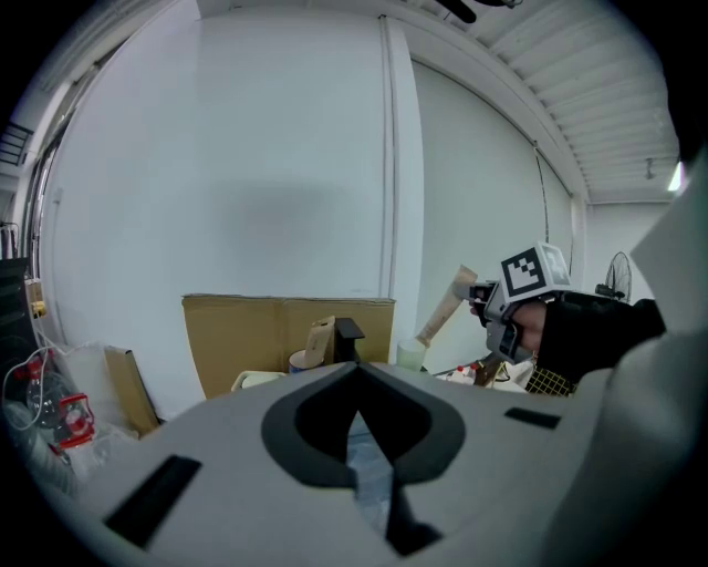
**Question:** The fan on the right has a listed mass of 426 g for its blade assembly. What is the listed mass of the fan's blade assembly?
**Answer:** 426 g

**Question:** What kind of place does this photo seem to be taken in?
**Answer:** A workshop or warehouse-like room

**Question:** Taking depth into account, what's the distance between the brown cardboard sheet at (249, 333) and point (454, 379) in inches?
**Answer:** Straight line: 36.0 inches.

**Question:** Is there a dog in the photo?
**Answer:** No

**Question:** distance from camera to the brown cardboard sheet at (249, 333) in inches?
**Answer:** 15.6 inches, roughly.

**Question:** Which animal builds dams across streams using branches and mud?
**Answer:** The beaver

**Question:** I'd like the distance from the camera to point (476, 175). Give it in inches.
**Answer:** Roughly 28.0 inches from the viewpoint.

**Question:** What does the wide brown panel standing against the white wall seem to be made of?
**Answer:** It seems to be made of cardboard.

